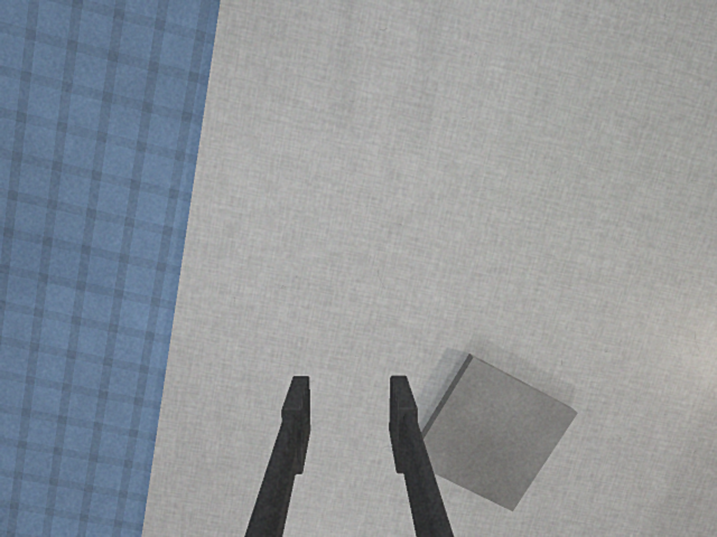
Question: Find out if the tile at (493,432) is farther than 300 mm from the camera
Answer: No.

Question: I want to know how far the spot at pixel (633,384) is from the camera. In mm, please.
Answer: 204

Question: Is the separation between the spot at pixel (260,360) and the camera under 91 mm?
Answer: No.

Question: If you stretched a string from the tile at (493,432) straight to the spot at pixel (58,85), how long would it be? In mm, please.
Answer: 288

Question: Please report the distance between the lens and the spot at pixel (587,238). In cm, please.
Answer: 19

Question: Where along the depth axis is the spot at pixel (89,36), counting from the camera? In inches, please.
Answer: 7

